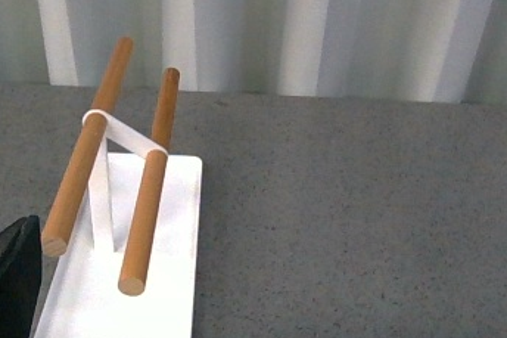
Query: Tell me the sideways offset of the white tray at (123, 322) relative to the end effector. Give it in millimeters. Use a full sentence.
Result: The left-right offset of the white tray at (123, 322) with respect to the end effector is 81mm left.
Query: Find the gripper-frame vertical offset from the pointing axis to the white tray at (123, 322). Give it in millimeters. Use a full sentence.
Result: The up/down offset of the white tray at (123, 322) from the tool axis, in the gripper's frame, is 272mm down.
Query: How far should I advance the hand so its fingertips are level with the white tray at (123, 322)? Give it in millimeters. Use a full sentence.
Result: The white tray at (123, 322) lies ahead of the gripper tips, along the gripper axis, by 217mm.
